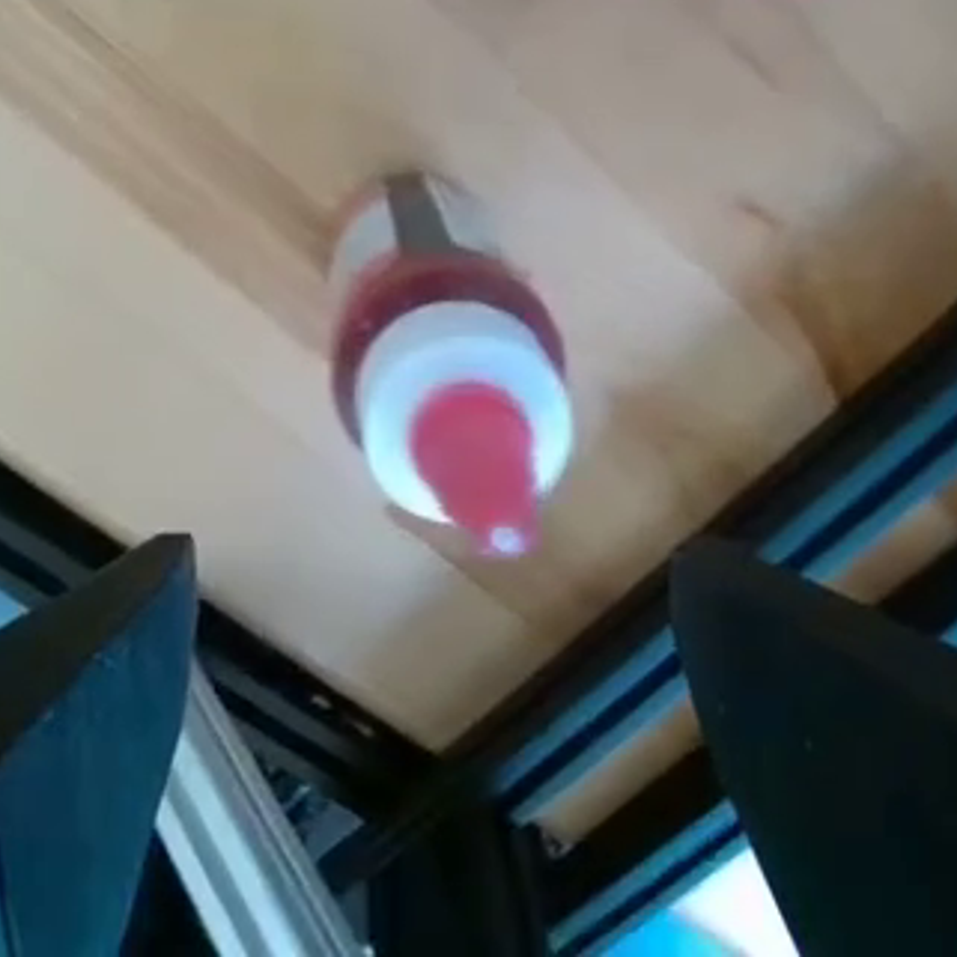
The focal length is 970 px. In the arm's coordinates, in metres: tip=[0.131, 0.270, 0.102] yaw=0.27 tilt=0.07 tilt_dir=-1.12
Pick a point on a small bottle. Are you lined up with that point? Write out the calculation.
Small bottle: at (448, 350)
Going straight down, the gripper lands at: (437, 523)
Error right in the image ≈ 0.002 m
Error up in the image ≈ 0.020 m
Image right, in the arm's axes = (cos(yaw), sin(yaw)) = (cos(0.27), sin(0.27)) = (0.964, 0.267)
Image up, in the arm's axes = (-sin(yaw), cos(yaw)) = (-0.267, 0.964)
Move = error right × image right + error up × image up = 0.002 × (0.964, 0.267) + 0.020 × (-0.267, 0.964) = (-0.003, 0.020) m
Goal = tip + move = (0.131, 0.270) + (-0.003, 0.020) = (0.128, 0.290) m
Length of the move = √((-0.003)² + 0.020²) = 0.02022 m
Lined up (within 0.02 m)? 0.02022 ≥ 0.02, so no
